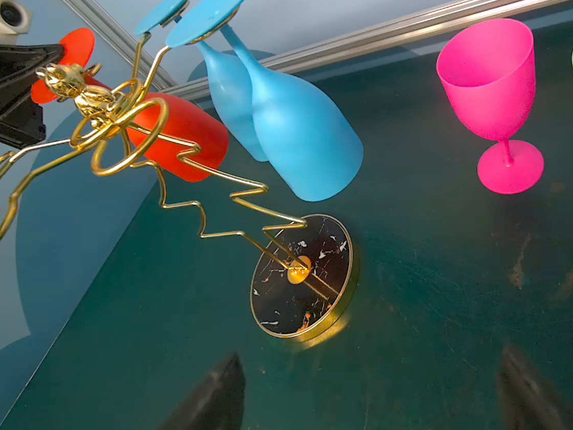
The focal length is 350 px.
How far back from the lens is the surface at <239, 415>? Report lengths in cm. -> 10.6
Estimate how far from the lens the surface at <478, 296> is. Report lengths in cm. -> 32.9
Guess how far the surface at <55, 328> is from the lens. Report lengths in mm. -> 853
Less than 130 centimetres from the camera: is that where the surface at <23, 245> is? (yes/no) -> yes
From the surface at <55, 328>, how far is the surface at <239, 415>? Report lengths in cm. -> 87.7
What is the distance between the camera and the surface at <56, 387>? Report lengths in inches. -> 27.6
